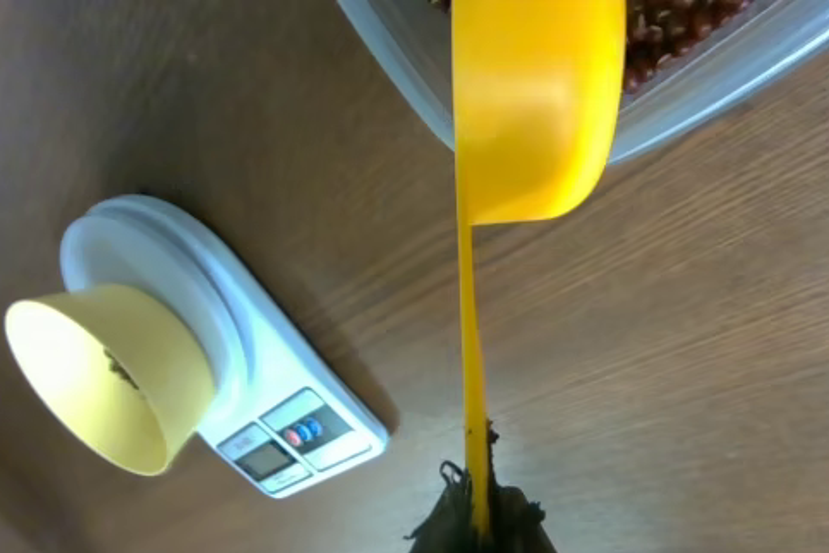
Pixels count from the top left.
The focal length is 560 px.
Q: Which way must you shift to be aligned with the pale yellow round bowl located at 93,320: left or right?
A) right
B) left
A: B
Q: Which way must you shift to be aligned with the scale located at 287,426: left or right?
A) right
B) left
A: B
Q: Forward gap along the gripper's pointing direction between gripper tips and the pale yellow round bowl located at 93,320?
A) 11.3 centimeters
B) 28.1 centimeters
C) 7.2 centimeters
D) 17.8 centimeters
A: D
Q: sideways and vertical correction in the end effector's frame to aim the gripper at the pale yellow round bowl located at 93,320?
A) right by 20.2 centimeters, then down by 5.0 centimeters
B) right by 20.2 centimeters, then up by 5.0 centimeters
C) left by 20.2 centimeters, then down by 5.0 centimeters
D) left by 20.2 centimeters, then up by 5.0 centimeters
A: C
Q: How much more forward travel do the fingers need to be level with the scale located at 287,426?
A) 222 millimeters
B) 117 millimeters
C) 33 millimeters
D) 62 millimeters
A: A
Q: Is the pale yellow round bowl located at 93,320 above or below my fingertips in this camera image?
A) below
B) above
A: B
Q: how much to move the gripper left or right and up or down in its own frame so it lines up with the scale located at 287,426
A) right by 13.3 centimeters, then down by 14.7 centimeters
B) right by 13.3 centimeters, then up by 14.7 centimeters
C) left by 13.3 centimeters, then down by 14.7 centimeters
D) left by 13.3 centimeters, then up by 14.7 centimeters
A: C
